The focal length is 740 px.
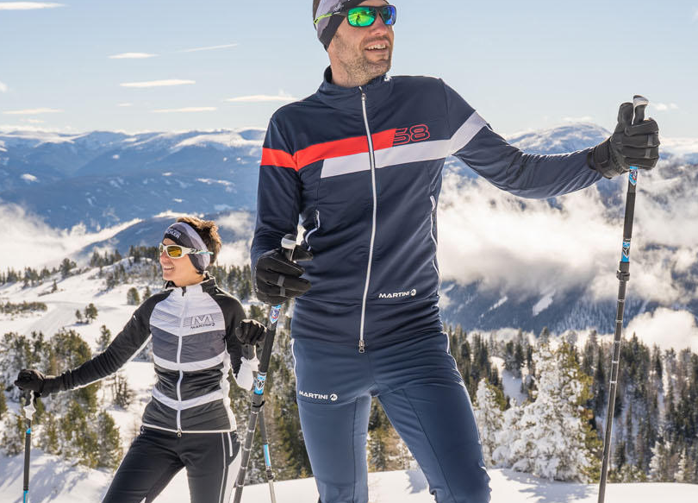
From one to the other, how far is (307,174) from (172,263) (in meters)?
2.36

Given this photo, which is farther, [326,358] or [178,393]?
[178,393]

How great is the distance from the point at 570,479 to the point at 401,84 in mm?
31419

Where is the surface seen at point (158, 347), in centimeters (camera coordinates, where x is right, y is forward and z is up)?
(-152, 587, -76)

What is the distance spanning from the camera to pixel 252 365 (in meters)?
5.61

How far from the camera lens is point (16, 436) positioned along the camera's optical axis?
1456 inches

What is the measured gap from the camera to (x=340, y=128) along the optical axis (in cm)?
381

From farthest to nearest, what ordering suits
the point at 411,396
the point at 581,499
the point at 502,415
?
1. the point at 502,415
2. the point at 581,499
3. the point at 411,396

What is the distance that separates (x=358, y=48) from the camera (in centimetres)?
387

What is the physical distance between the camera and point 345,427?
3.81 meters

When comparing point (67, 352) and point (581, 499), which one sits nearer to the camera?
point (581, 499)

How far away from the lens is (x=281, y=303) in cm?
377

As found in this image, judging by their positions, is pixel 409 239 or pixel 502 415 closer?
pixel 409 239

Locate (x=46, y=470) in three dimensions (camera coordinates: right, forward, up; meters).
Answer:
(-14.07, 33.81, -10.19)

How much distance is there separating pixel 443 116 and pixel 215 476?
340cm

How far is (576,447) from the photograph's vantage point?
32.3 meters

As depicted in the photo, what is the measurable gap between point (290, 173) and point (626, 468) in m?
62.6

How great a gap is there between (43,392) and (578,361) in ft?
106

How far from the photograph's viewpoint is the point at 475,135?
405 centimetres

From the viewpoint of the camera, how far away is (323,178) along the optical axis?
3.78 m

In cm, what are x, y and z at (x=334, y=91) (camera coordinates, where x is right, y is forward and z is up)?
(-8, 389, 83)

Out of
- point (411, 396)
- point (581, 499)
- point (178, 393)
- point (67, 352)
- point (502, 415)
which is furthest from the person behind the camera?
point (67, 352)

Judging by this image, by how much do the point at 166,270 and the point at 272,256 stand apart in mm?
2495
